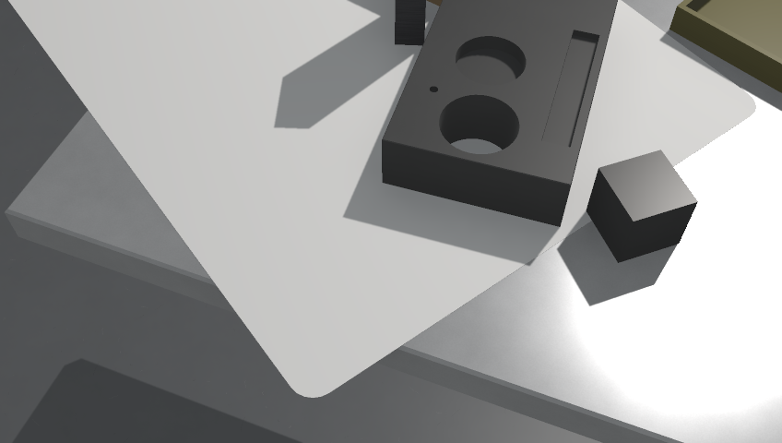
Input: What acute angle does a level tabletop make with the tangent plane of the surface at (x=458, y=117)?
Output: roughly 90°
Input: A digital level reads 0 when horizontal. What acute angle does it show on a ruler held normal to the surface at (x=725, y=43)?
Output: roughly 0°
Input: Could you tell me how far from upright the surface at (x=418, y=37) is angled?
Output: roughly 0°
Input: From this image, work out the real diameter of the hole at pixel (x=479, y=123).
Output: roughly 2 in
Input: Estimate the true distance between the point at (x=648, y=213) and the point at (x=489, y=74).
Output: roughly 6 in
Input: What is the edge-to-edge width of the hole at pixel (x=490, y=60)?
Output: roughly 2 in
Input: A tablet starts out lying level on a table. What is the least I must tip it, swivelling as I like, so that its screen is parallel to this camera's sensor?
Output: roughly 37°
